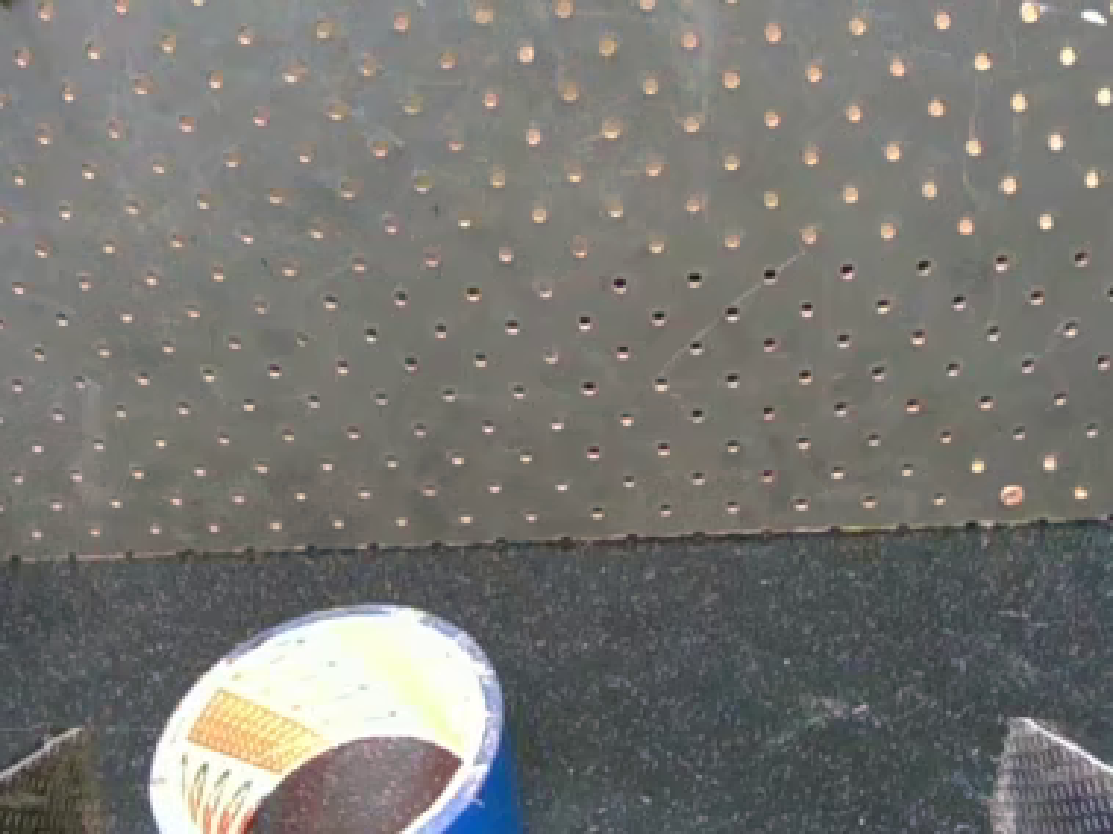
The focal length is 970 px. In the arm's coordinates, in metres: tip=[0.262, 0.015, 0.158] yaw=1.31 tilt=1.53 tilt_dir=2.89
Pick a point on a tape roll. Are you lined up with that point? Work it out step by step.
Tape roll: pixel (333, 785)
Where the gripper would land, going straight down: below the image
Error right in the image ≈ -0.080 m
Error up in the image ≈ 0.124 m
Image right, in the arm's axes = (cos(yaw), sin(yaw)) = (cos(1.31), sin(1.31)) = (0.258, 0.966)
Image up, in the arm's axes = (-sin(yaw), cos(yaw)) = (-0.966, 0.258)
Move = error right * image right + error up * image up = -0.080 * (0.258, 0.966) + 0.124 * (-0.966, 0.258) = (-0.140, -0.045) m
Goal = tip + move = (0.262, 0.015) + (-0.140, -0.045) = (0.122, -0.030) m
Length of the move = sqrt((-0.140)^2 + (-0.045)^2) = 0.147 m
Lined up (within 0.02 m)? 0.147 >= 0.02, so no
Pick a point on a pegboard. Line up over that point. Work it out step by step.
Pegboard: pixel (791, 256)
Where the gripper would land, going straight down: below the image
Error right in the image ≈ 0.074 m
Error up in the image ≈ 0.245 m
Image right, in the arm's axes = (cos(yaw), sin(yaw)) = (cos(1.31), sin(1.31)) = (0.258, 0.966)
Image up, in the arm's axes = (-sin(yaw), cos(yaw)) = (-0.966, 0.258)
Move = error right * image right + error up * image up = 0.074 * (0.258, 0.966) + 0.245 * (-0.966, 0.258) = (-0.218, 0.135) m
Goal = tip + move = (0.262, 0.015) + (-0.218, 0.135) = (0.044, 0.150) m
Length of the move = sqrt((-0.218)^2 + 0.135^2) = 0.256 m
Already lined up (within 0.02 m)? 0.256 >= 0.02, so no
